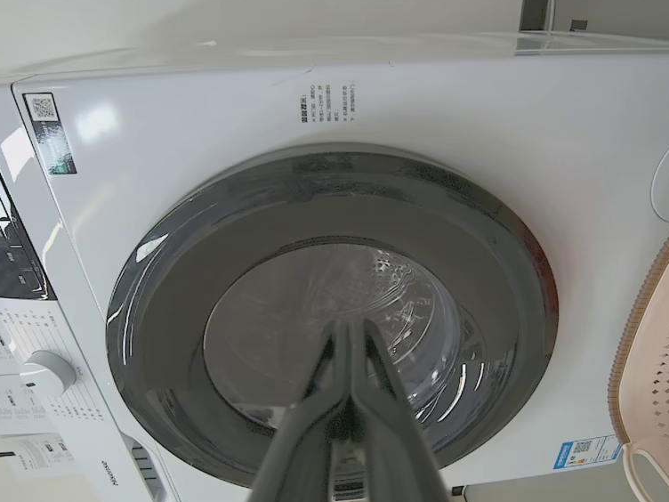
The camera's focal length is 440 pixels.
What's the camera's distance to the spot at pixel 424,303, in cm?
About 50.9 cm
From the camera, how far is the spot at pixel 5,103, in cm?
About 36.6 cm
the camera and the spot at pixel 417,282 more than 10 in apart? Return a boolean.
True
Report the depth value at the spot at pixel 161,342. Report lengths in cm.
About 46.6 cm
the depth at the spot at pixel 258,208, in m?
About 0.388 m
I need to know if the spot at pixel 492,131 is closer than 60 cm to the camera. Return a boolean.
True
